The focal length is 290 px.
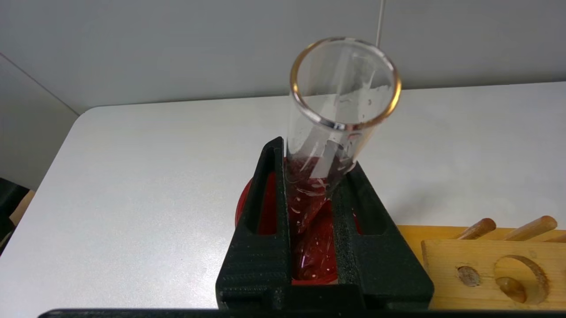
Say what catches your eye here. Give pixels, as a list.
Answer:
- empty tube [336,119]

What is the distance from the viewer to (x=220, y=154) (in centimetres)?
31.8

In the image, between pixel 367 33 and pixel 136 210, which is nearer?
pixel 367 33

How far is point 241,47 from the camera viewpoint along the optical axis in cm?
29.4

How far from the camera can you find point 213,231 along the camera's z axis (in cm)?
27.4

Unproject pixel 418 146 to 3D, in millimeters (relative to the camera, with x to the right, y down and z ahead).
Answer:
(135, -10, 277)

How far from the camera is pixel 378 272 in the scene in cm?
7.0

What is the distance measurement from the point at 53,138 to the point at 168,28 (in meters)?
0.36

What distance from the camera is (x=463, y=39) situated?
0.26m

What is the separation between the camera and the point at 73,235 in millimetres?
300

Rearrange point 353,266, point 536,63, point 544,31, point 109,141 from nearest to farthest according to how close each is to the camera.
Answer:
point 353,266
point 544,31
point 536,63
point 109,141

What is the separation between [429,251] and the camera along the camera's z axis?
0.494 ft

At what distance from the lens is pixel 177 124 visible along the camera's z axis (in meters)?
0.35

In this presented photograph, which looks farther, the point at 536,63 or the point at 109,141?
the point at 109,141

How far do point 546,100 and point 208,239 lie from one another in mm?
355

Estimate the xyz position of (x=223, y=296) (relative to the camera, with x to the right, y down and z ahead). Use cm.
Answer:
(-1.4, 3.4, 6.8)

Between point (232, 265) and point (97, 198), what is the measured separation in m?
0.31

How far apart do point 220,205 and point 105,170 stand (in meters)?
0.16
